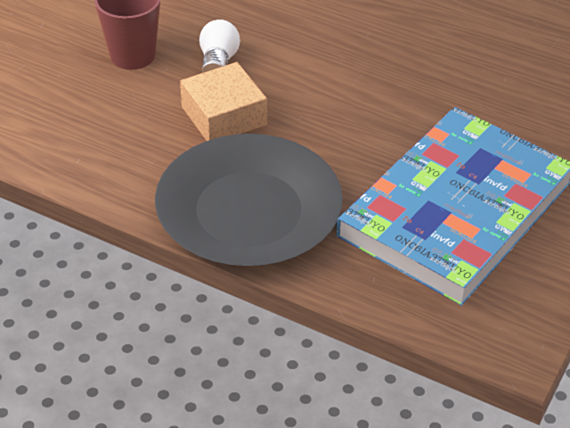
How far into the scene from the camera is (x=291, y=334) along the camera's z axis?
205.8cm

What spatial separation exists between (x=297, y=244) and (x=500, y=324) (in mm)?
197

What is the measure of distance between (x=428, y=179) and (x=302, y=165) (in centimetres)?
12.5

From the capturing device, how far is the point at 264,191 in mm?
1235

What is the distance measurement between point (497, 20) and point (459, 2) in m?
0.053

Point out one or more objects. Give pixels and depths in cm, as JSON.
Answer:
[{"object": "bulb", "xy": [218, 44], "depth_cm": 134.5}, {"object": "plate", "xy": [248, 199], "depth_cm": 122.7}]

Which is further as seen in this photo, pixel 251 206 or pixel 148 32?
pixel 148 32

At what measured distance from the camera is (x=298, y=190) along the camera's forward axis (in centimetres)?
123.5

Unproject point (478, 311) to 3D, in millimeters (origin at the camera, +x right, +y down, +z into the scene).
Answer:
(173, 87, 1137)

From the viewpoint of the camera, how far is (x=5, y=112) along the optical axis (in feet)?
4.324

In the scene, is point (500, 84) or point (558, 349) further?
point (500, 84)

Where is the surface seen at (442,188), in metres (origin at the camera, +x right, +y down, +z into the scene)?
(0.149, -0.024, 1.212)

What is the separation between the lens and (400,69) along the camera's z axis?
1375 millimetres

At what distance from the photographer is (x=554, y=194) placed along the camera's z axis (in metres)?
1.232

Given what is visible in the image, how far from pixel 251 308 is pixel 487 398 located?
40.36 inches

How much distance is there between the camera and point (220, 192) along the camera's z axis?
1.234 metres

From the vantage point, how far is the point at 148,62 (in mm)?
1372
